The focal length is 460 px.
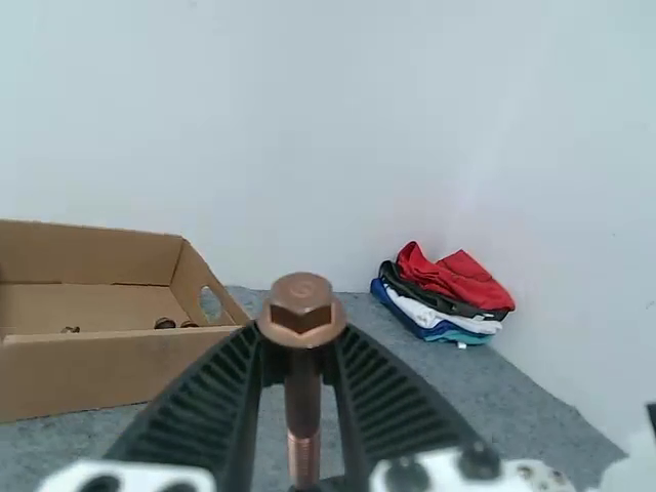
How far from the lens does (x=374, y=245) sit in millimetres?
743

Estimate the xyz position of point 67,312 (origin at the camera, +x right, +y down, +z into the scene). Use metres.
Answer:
(-0.247, 0.063, 0.441)

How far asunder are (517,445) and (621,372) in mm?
209

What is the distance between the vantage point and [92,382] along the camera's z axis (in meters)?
0.337

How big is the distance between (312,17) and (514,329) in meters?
0.543

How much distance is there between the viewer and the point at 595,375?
2.093 feet

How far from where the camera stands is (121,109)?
18.11 inches

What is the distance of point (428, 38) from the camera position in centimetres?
62.4

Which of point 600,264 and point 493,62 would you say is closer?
point 600,264

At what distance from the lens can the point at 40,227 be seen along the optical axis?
442 millimetres

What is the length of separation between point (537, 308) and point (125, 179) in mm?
598

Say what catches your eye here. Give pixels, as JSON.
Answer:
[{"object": "bolt", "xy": [301, 308]}]

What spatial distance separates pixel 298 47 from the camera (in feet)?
1.744

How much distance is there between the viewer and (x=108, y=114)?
455 millimetres

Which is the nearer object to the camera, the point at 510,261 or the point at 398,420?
the point at 398,420

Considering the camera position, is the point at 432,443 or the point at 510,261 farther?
the point at 510,261

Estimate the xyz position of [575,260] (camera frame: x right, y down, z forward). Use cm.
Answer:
(35.7, 2.1, 66.6)

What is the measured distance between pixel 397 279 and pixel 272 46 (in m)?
0.393
